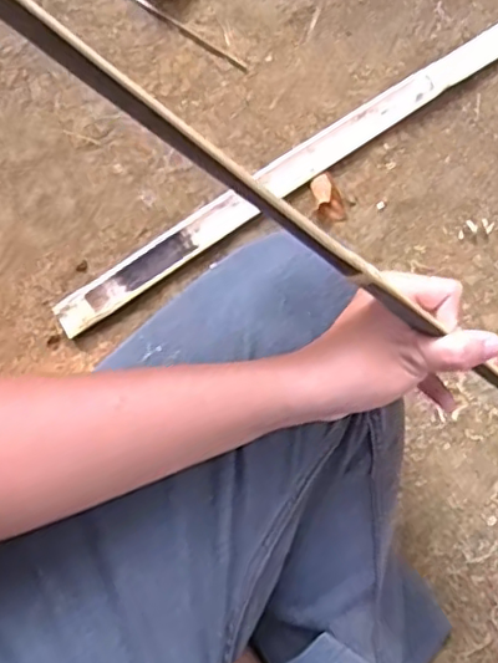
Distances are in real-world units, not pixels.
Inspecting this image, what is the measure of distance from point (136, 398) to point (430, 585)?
375 millimetres

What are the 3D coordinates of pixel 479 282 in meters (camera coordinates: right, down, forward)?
(0.243, -0.052, 0.746)

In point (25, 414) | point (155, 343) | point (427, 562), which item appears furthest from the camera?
point (427, 562)

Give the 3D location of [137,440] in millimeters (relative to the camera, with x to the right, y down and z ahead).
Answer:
(-62, 60, 417)

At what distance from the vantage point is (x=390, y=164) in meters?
0.799

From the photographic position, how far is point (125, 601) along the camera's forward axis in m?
0.447

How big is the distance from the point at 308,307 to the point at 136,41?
0.536m

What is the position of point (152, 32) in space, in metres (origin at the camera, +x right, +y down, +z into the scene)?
(-0.119, -0.371, 0.876)

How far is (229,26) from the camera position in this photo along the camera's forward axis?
866 millimetres

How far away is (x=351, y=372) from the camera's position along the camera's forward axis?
0.437 metres

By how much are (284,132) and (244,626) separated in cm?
53.5

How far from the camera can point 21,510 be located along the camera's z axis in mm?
401

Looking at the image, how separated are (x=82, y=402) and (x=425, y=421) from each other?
400mm

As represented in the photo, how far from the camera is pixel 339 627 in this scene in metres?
0.540

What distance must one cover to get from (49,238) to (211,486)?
0.424m

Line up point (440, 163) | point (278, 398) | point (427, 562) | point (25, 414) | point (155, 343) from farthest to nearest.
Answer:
point (440, 163), point (427, 562), point (155, 343), point (278, 398), point (25, 414)

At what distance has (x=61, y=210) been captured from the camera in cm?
79.5

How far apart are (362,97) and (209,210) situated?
0.773 ft

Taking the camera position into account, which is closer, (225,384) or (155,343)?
(225,384)

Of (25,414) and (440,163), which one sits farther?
(440,163)

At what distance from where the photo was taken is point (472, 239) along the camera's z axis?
0.768 m

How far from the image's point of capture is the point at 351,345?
443 mm

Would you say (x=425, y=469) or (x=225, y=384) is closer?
(x=225, y=384)
